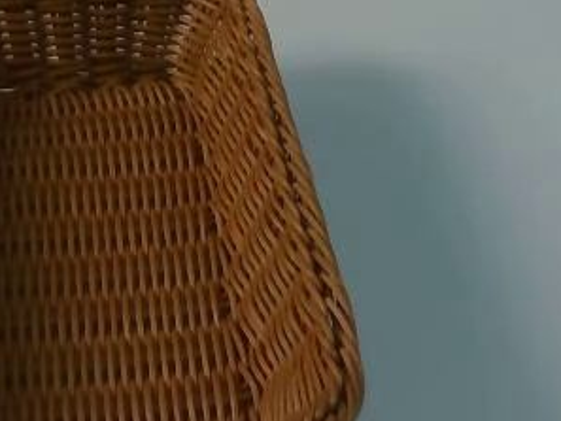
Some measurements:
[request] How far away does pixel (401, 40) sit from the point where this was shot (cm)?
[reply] 65.2 cm
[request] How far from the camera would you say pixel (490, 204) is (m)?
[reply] 0.561 m
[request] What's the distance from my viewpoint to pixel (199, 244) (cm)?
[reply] 52.2 cm
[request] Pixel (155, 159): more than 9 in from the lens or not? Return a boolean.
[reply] true
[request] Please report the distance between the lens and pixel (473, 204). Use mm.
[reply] 560 mm
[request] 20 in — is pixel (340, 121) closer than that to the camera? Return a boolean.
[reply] false
